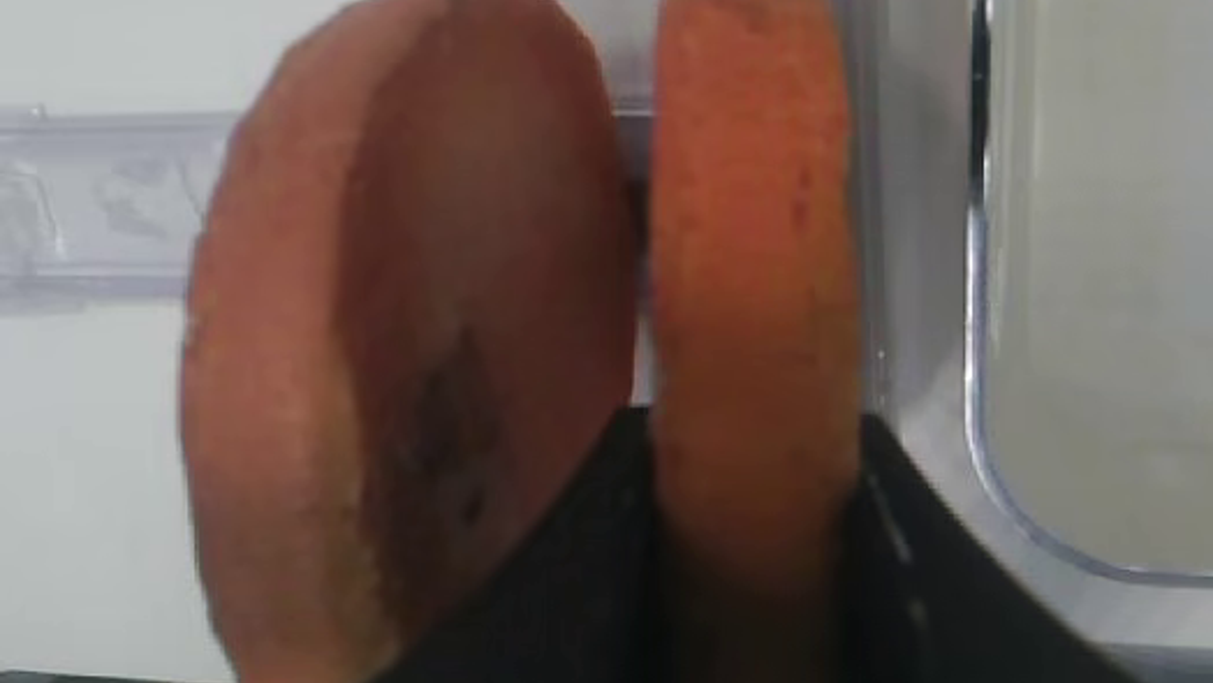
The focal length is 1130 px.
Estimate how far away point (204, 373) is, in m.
0.10
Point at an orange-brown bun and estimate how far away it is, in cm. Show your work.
Location: (753, 204)
Edge pixels: (657, 378), (858, 374)
Span in pixels = √((858 - 657)² + (378 - 374)²) = 201 px
Real span ≈ 1.7 cm
Distance = focal length × real span / span in pixels = 1130 × 1.7 / 201 = 9.6 cm
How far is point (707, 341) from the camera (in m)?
0.09
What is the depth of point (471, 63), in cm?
12.4
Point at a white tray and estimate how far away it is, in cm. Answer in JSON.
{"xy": [1204, 109], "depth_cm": 17.4}
